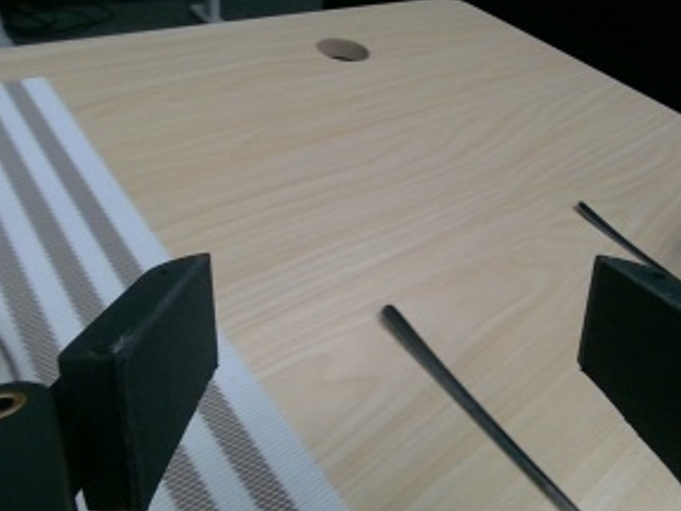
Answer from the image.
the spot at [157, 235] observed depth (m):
0.269
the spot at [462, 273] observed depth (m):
0.284
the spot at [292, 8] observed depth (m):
2.298
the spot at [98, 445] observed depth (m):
0.067
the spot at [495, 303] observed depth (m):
0.271
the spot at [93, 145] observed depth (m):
0.315
